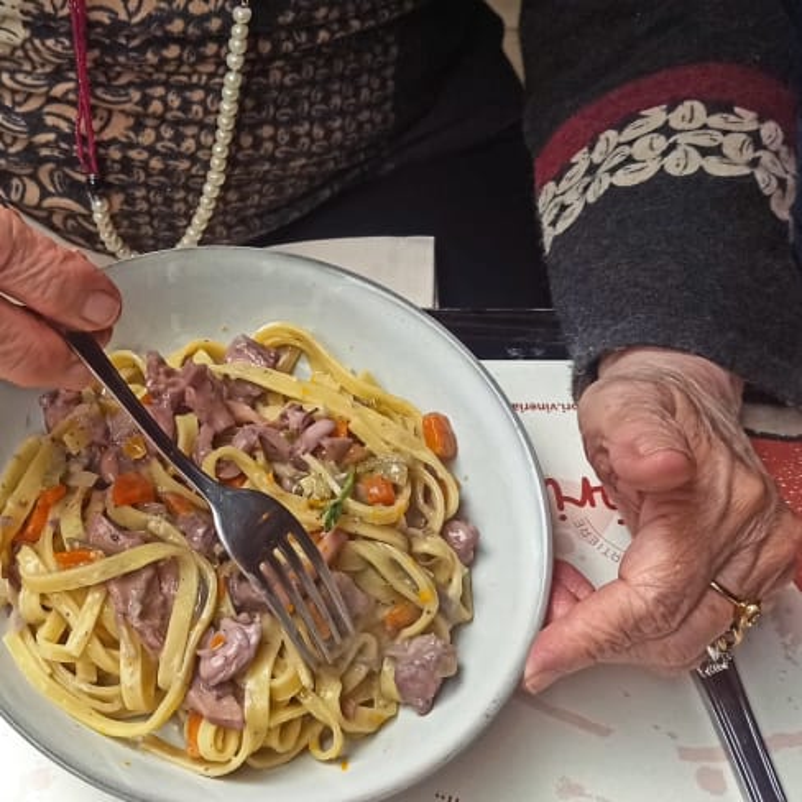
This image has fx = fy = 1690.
Work out how far the sliced carrot at x=40, y=513 is from the camera's viewpoint. (in inches) -> 25.8 inches.
what is distance between the sliced carrot at x=40, y=513 and the piece of meat at x=421, y=669
(in inches) -> 6.4 inches.
Tell me the distance from the camera to the piece of meat at x=421, y=669. (in inches) -> 24.2 inches.
Depth to the fork handle at x=135, y=406, please. (in inches) -> 24.6 inches.
